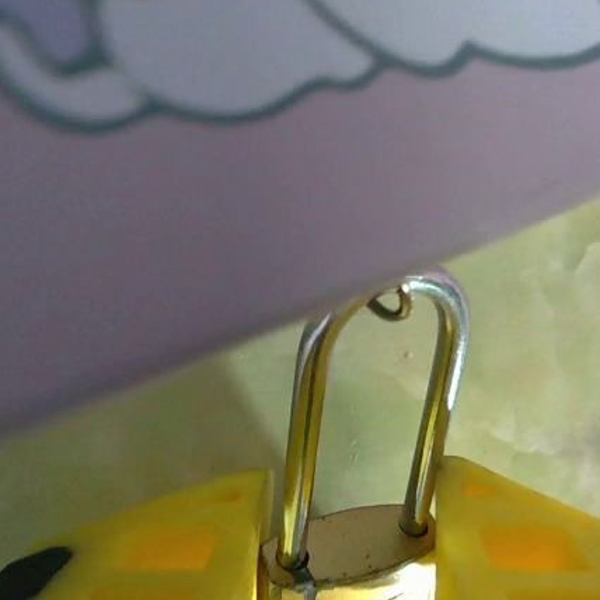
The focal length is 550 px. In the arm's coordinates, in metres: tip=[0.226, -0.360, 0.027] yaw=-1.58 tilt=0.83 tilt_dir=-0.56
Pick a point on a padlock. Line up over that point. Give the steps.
Padlock: at (359, 554)
Going straight down, the gripper lands at: (315, 451)
Gap right in the picture ≈ -0.004 m
Gap up in the picture ≈ -0.012 m
Picture right, in the arm's axes = (cos(yaw), sin(yaw)) = (cos(-1.58), sin(-1.58)) = (-0.009, -1.000)
Picture up, in the arm's axes = (-sin(yaw), cos(yaw)) = (1.000, -0.009)
Move = gap right × picture right + gap up × picture up = -0.004 × (-0.009, -1.000) + (-0.012) × (1.000, -0.009) = (-0.012, 0.004) m
Goal = tip + move = (0.226, -0.360) + (-0.012, 0.004) = (0.214, -0.356) m
Length of the move = √((-0.012)² + 0.004²) = 0.013 m
Lined up before moving (within 0.02 m)? 0.013 < 0.02, so yes
